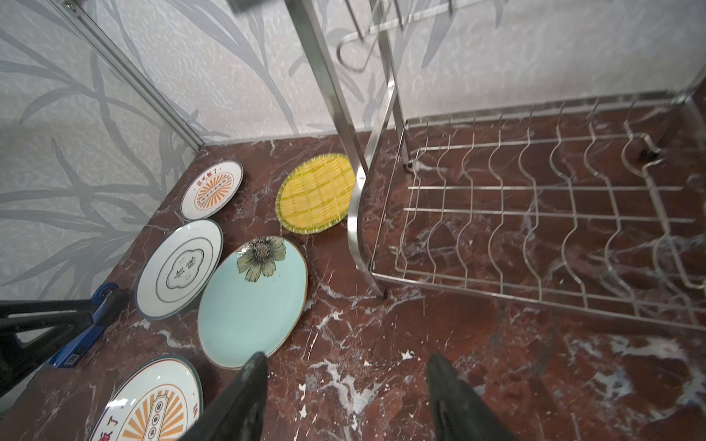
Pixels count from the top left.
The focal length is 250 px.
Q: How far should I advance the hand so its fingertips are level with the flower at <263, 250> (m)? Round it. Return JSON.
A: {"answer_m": 0.32}
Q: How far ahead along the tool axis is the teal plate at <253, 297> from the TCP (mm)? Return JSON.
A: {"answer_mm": 255}
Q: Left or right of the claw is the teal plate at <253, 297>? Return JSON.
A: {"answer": "left"}
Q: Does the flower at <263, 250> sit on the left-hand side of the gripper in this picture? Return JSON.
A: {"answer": true}
